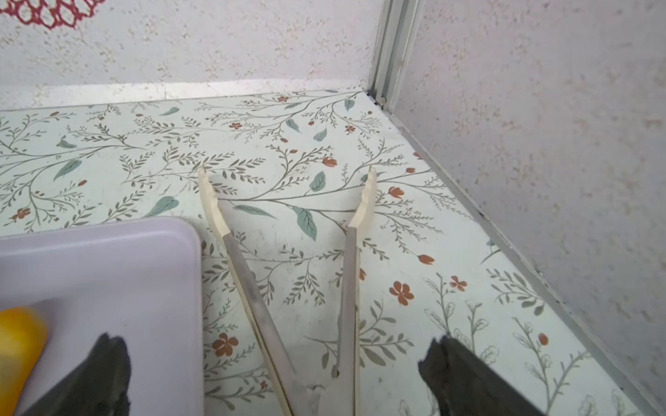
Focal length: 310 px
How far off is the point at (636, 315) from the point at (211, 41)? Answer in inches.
20.1 inches.
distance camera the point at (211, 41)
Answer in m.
0.410 meters.
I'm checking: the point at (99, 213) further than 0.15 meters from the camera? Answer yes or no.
Yes.
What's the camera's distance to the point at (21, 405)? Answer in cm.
15.3 centimeters.
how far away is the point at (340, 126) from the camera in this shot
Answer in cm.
39.5 centimeters.
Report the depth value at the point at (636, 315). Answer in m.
0.278 meters.
